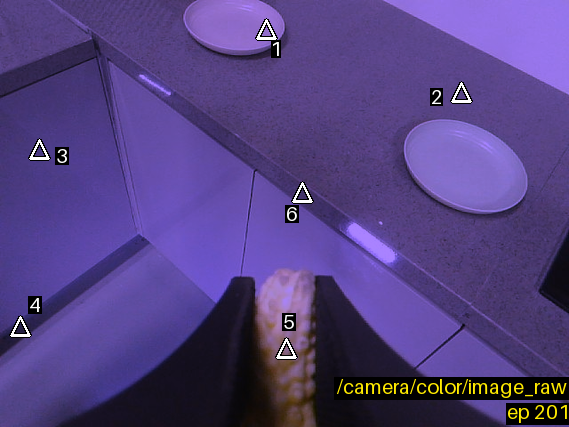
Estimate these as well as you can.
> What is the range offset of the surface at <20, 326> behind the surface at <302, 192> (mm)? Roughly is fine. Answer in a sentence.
In this image, the surface at <20, 326> is behind the surface at <302, 192> by roughly 549 mm.
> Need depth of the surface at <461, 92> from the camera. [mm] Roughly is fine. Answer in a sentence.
Looking through the camera, the surface at <461, 92> is about 857 mm away.
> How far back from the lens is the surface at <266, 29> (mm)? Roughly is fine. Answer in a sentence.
The estimated depth of the surface at <266, 29> from the camera is 869 mm.
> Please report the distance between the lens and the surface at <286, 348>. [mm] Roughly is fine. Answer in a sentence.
By my estimate, the surface at <286, 348> is 102 mm from the camera.
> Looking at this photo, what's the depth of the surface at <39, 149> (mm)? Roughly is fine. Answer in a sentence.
Measured from the camera, the surface at <39, 149> is 879 mm away.
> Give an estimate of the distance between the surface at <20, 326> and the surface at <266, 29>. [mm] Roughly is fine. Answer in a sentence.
A straight line from the surface at <20, 326> to the surface at <266, 29> would be 1032 mm long.
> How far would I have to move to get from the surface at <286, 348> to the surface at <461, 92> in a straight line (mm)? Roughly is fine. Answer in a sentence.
A string stretched from the surface at <286, 348> to the surface at <461, 92> would measure 860 mm.
